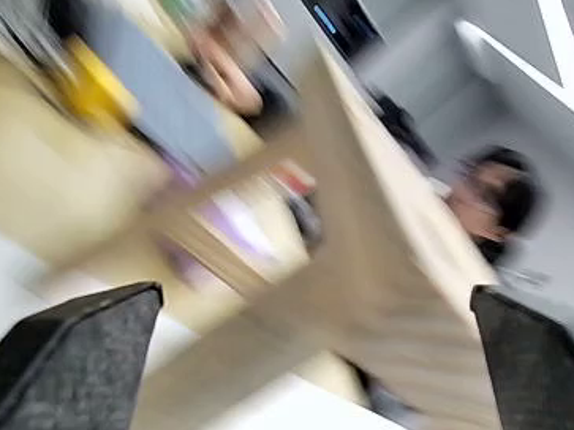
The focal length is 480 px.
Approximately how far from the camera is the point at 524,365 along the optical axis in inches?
2.91

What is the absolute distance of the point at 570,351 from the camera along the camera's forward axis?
0.062 metres

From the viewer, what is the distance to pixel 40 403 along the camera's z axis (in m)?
0.059

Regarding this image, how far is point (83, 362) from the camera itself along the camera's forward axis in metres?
0.069

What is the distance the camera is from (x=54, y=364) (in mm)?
62

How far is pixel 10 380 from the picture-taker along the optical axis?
2.25 inches

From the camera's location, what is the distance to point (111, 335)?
0.255ft

